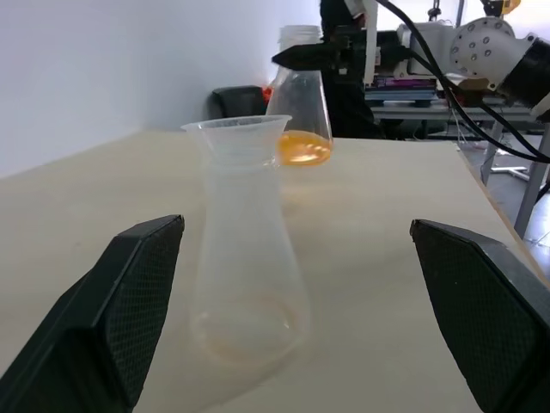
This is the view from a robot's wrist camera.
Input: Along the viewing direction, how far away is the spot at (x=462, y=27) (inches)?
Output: 12.9 inches
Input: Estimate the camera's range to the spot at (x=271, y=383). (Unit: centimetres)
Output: 19.4 centimetres
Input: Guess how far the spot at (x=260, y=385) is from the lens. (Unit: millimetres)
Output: 193 millimetres
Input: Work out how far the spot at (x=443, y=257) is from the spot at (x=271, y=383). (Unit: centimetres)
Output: 14.9 centimetres
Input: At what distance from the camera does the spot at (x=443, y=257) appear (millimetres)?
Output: 83 millimetres
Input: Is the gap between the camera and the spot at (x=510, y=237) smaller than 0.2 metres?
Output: no
